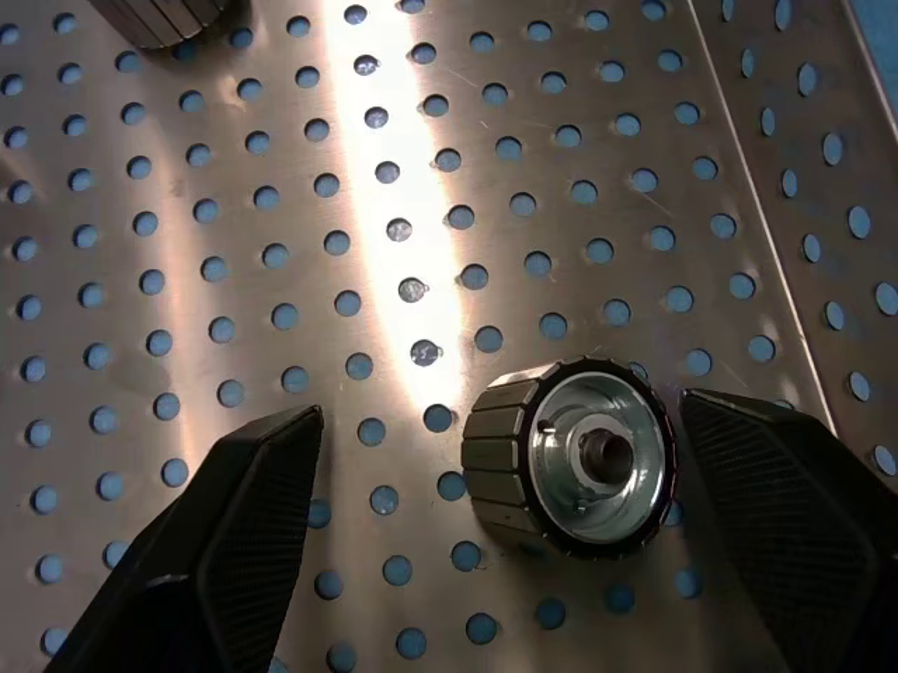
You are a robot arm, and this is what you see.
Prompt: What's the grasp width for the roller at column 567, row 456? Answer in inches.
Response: 1.5 in

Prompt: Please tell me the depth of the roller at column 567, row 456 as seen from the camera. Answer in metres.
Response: 0.088 m

